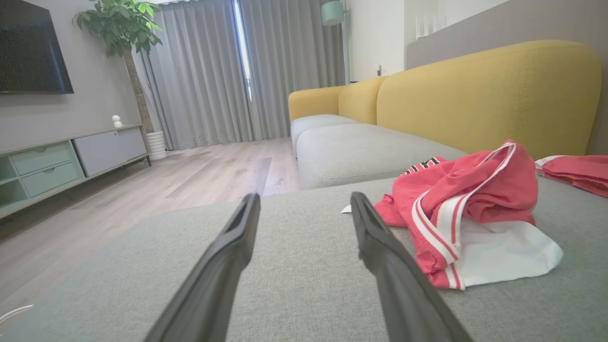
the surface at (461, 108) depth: 3 ft
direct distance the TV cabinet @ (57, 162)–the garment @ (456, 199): 8 ft
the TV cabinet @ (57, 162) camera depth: 5 ft
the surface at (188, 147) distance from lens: 12 ft
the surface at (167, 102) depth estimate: 12 ft
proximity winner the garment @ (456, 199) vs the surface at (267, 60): The garment @ (456, 199)
